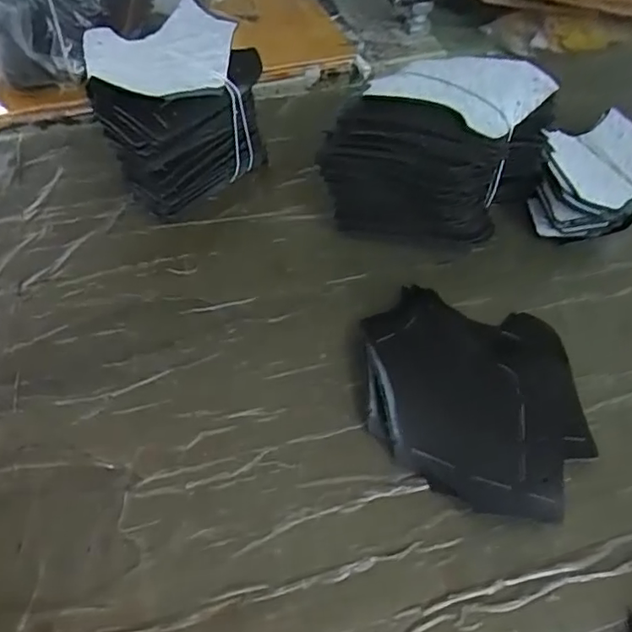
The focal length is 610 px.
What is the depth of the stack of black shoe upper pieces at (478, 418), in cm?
35.6
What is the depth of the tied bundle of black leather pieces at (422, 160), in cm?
43.9
